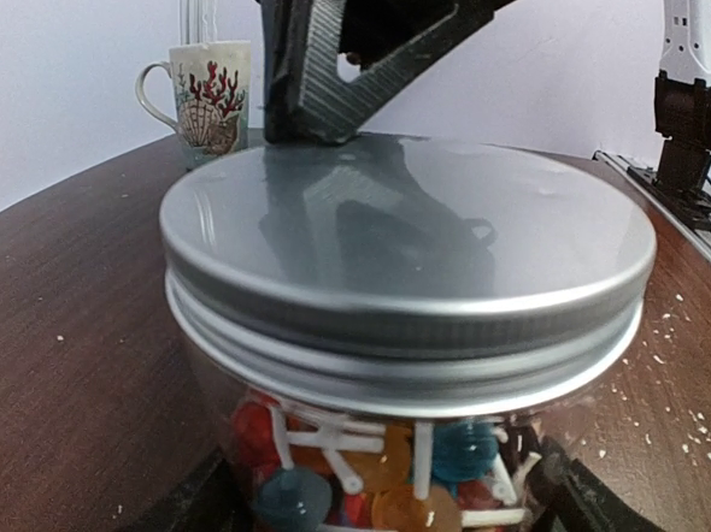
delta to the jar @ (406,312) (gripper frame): 0.001m to the right, 0.065m up and 0.028m back
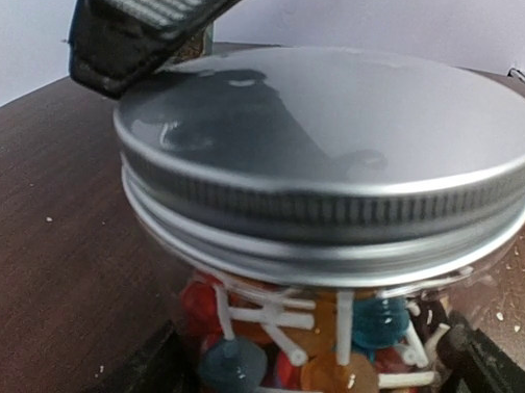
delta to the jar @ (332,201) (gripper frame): 0.001m to the right, 0.064m up and 0.026m back
